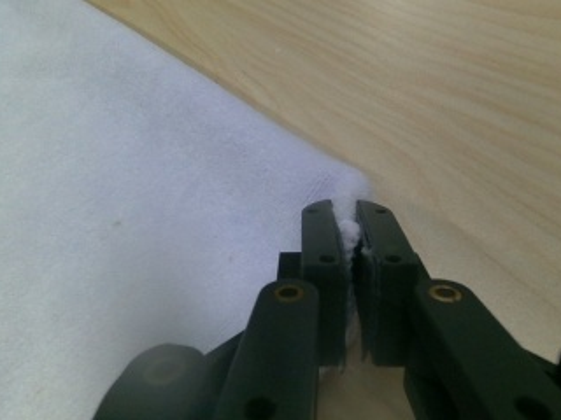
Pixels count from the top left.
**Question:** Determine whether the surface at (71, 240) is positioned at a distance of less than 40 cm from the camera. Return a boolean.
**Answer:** true

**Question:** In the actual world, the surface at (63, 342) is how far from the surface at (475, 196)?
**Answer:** about 142 mm

